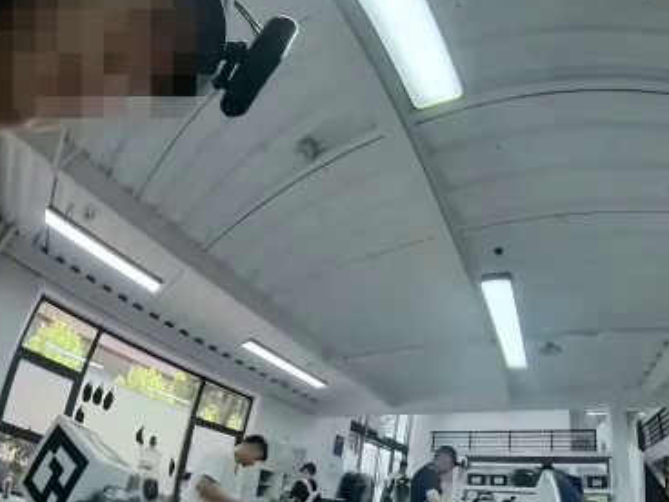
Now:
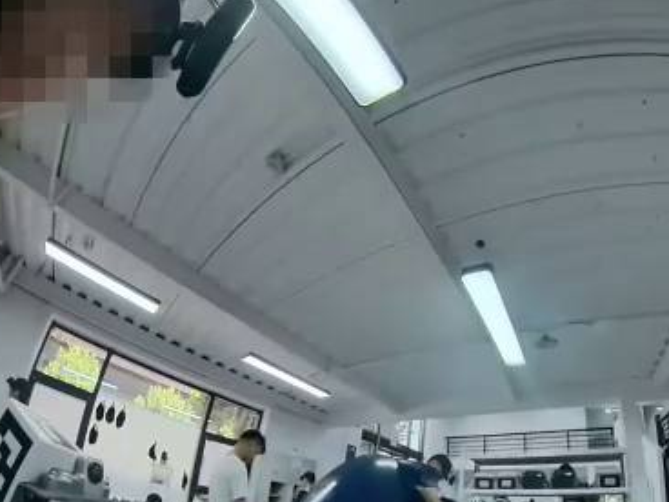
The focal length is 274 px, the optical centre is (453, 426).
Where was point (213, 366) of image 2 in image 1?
[206, 350]
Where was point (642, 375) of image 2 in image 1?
[631, 384]
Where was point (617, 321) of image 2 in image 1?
[615, 333]
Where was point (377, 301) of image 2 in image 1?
[388, 296]
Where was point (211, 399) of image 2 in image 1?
[202, 383]
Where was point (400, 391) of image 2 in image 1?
[397, 386]
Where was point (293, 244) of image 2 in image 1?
[311, 232]
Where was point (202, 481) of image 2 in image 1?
[189, 467]
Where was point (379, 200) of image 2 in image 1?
[407, 199]
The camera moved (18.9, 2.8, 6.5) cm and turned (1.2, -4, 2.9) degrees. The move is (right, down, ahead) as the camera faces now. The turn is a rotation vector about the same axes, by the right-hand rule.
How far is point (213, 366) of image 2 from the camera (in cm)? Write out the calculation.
In image 1: (206, 350)
Lens distortion: too large to triangulate
Estimated depth ≈ 305.1 cm
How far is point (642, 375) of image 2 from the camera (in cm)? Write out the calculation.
In image 1: (631, 384)
Lens distortion: too large to triangulate
Estimated depth ≈ 300.3 cm
